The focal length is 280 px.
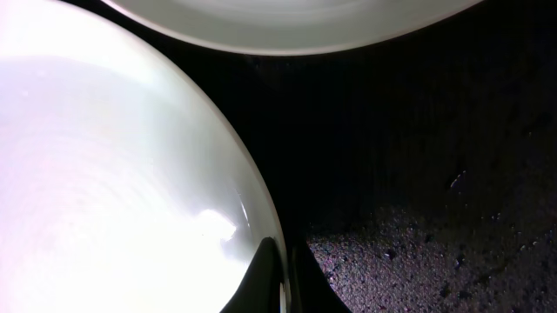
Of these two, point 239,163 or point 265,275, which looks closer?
point 265,275

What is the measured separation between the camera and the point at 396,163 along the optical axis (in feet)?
0.28

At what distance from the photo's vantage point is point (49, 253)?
11.7cm

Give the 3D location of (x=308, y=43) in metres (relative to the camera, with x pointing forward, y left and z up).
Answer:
(0.078, -0.009, 0.031)

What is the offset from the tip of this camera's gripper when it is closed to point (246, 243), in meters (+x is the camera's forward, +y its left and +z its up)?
(0.006, 0.010, 0.003)

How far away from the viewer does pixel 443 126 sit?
3.22 inches

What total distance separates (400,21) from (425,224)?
6.0 cm

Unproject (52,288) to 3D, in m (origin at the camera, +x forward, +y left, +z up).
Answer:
(0.120, 0.095, -0.057)

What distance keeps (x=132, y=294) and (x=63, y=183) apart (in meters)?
0.05

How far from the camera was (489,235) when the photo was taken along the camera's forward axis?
0.280 ft

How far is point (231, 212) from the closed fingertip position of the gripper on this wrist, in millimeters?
22

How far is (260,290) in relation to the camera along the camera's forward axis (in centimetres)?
6.3

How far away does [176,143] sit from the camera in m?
0.10

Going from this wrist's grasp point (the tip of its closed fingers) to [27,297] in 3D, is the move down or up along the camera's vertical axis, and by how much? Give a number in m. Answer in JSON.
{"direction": "down", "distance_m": 0.028}

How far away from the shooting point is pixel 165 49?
9.2 cm

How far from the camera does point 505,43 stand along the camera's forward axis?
0.08 metres

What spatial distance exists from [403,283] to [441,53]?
0.239 ft

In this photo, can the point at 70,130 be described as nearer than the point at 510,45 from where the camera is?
No

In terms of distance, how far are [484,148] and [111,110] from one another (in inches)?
4.75

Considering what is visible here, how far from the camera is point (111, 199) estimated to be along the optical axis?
0.11m

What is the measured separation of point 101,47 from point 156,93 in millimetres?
24

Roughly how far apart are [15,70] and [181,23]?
70mm

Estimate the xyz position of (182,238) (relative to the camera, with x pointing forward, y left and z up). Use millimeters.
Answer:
(106, 35, -31)

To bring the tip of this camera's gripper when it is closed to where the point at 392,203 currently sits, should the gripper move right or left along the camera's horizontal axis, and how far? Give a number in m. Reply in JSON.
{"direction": "right", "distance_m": 0.037}
